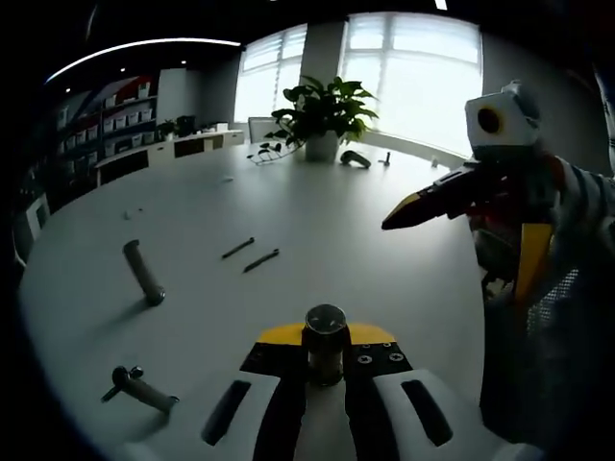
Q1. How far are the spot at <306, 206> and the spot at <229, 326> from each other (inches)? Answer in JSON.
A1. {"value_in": 10.3}

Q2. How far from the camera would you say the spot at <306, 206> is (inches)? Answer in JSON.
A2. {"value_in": 14.6}

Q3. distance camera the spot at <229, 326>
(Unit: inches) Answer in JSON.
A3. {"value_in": 5.9}

